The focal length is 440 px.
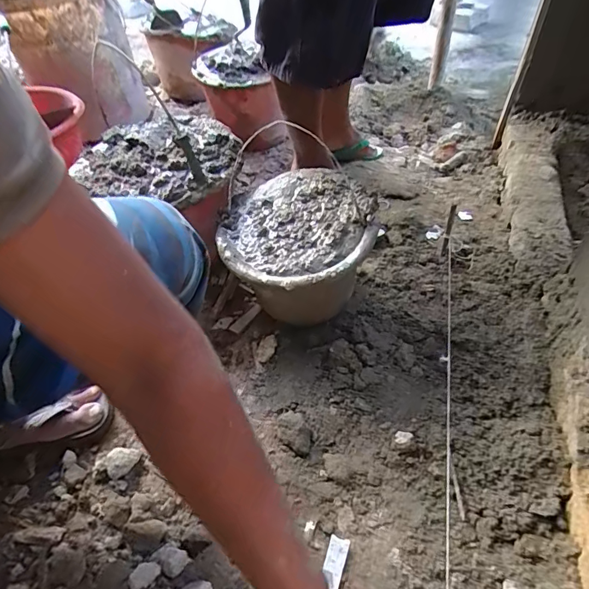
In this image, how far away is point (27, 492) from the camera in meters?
0.56

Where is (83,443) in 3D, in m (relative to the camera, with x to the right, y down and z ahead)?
(-0.293, 0.208, 0.605)

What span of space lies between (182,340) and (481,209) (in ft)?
2.88

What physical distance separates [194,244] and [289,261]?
19.9cm

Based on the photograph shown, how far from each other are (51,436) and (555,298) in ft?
2.40

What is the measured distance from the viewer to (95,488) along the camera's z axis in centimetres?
56.8

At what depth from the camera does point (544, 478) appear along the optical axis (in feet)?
1.68

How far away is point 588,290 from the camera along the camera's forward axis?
0.54 metres

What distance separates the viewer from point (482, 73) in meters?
2.32

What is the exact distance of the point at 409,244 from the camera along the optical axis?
2.769ft

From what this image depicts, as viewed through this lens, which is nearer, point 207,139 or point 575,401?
point 575,401

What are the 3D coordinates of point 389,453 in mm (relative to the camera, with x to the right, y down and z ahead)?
(126, 210, 577)

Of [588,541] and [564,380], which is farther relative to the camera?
[564,380]

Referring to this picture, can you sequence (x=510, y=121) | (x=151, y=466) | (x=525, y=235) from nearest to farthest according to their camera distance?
1. (x=151, y=466)
2. (x=525, y=235)
3. (x=510, y=121)

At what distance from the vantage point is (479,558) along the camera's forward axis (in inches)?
19.21

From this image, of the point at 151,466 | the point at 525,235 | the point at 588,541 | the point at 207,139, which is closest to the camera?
the point at 588,541

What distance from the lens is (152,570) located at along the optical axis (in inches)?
18.30

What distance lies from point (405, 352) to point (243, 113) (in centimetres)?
72.7

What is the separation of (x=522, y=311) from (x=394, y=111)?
941 millimetres

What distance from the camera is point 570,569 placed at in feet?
1.49

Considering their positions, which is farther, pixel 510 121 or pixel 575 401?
pixel 510 121

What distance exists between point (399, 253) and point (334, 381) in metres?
0.31

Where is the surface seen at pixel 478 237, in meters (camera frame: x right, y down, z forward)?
(0.371, -0.115, 0.878)
